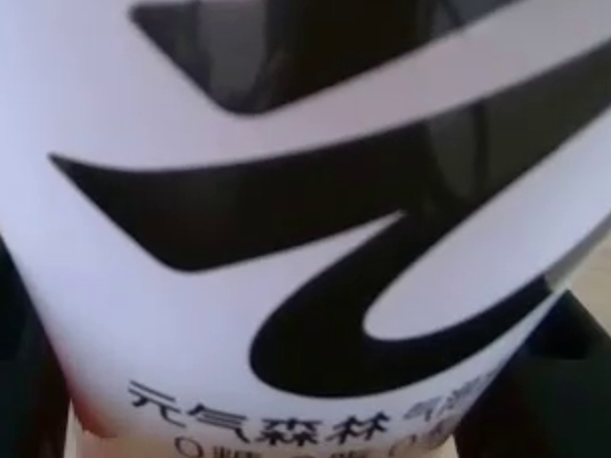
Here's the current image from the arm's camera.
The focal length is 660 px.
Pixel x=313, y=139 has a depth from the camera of 4.6 cm.
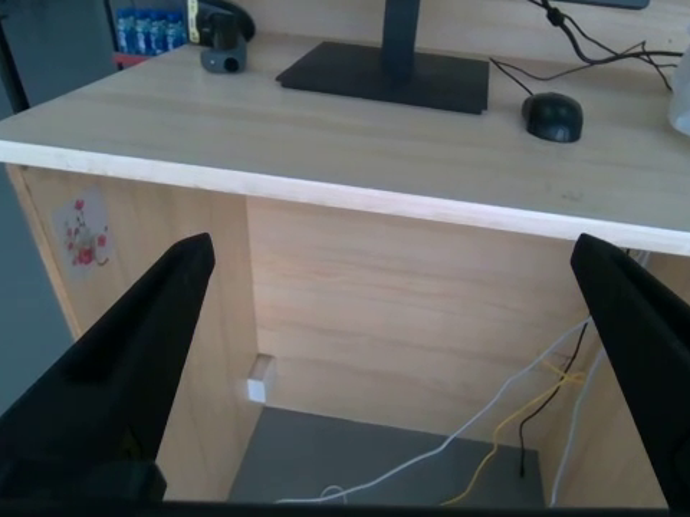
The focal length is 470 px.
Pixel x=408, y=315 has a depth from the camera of 96.1 cm.
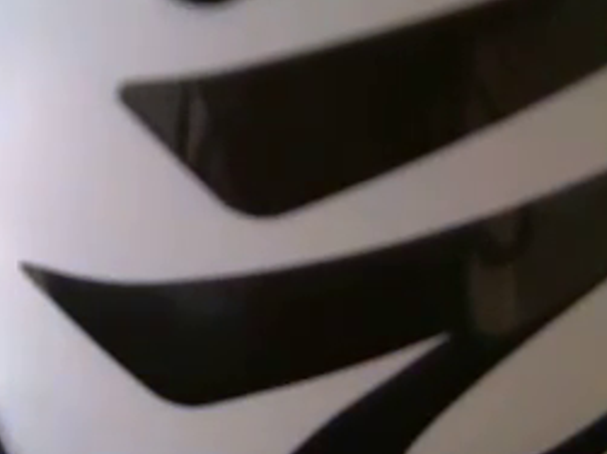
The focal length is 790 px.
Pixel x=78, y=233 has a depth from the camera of 4.5 cm.
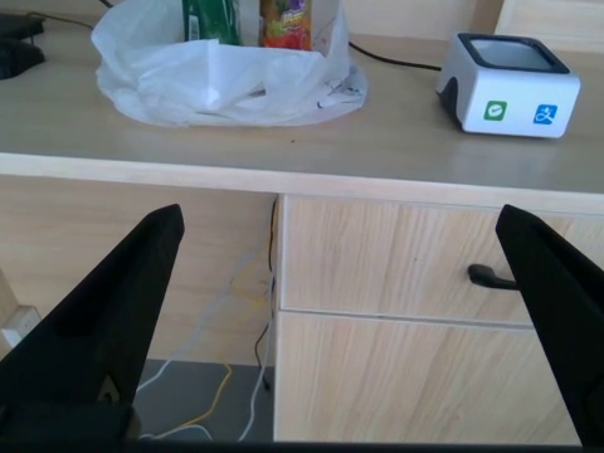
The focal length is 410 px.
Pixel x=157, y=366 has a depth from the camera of 115.7 cm.
